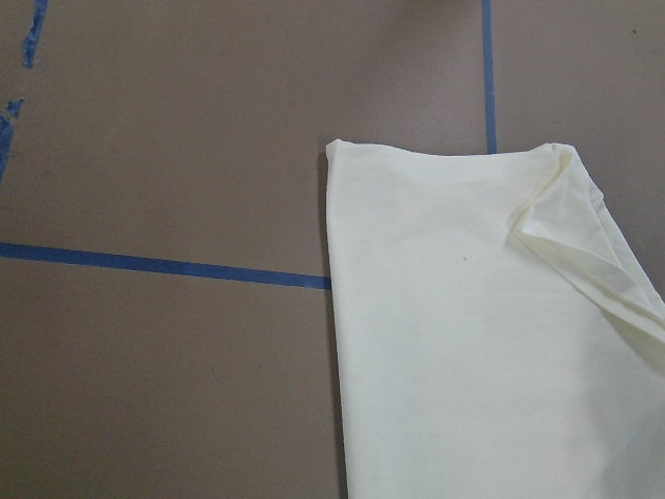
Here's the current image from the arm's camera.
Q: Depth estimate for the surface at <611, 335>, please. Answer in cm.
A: Somewhere near 42.0 cm.
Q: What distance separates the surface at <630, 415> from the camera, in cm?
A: Close to 41.0 cm.
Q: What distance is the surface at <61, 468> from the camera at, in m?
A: The camera is 0.307 m from the surface at <61, 468>.
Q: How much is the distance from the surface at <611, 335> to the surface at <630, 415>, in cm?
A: About 6.8 cm.
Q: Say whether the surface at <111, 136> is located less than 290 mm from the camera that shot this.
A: No
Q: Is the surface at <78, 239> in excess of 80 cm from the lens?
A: No
